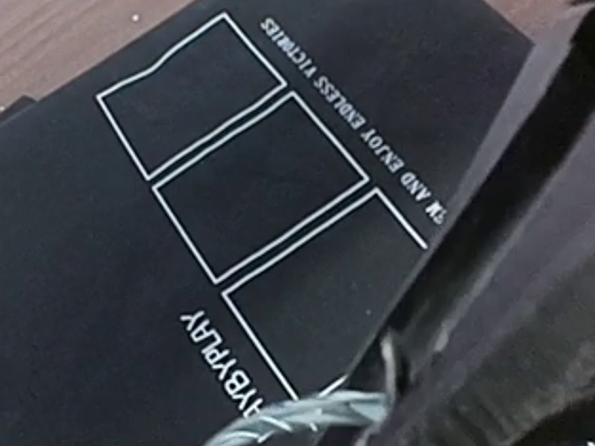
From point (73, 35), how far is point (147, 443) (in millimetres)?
288

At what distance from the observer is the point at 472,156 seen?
1.070ft

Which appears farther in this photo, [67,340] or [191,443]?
[67,340]

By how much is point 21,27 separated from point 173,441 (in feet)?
1.083

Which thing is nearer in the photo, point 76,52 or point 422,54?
point 422,54

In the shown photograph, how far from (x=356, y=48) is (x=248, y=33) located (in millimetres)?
68

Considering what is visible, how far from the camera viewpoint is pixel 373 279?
0.306m

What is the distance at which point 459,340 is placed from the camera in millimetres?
61

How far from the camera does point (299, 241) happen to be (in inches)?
12.61

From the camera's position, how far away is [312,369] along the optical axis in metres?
0.292

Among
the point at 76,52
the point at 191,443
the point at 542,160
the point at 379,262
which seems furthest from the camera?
the point at 76,52

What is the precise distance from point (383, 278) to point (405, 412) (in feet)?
0.802

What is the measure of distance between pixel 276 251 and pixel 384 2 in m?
0.174

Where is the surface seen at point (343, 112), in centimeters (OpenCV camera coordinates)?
(2.5, -6.1, 35.0)

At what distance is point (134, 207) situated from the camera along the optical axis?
34.1 cm

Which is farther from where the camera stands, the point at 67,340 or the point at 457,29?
the point at 457,29

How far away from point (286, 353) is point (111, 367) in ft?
0.290

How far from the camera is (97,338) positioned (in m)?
0.311

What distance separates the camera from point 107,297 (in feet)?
1.050

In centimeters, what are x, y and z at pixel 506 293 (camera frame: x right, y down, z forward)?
(1.9, 0.6, 5.7)

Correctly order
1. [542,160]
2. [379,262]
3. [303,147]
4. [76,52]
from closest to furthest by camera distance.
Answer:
1. [542,160]
2. [379,262]
3. [303,147]
4. [76,52]

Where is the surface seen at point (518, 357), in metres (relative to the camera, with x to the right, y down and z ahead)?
(0.019, 0.012, 0.053)

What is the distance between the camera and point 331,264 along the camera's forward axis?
1.027ft
